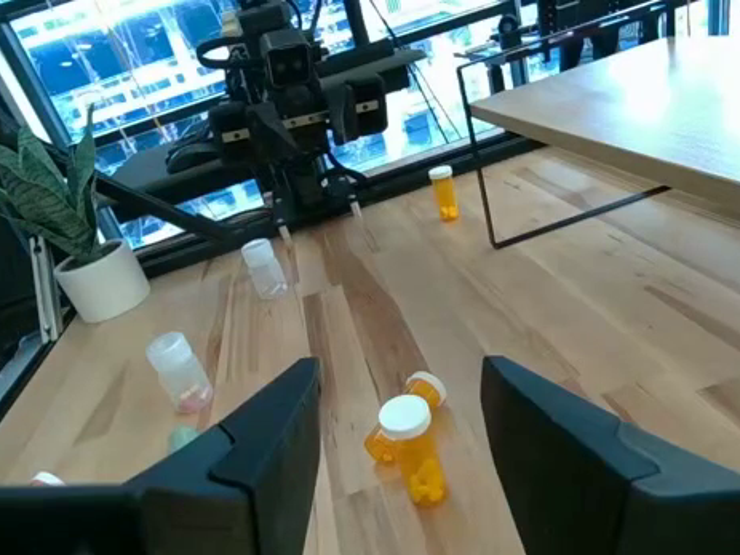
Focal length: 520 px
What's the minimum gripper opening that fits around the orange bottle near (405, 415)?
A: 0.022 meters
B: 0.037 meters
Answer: A
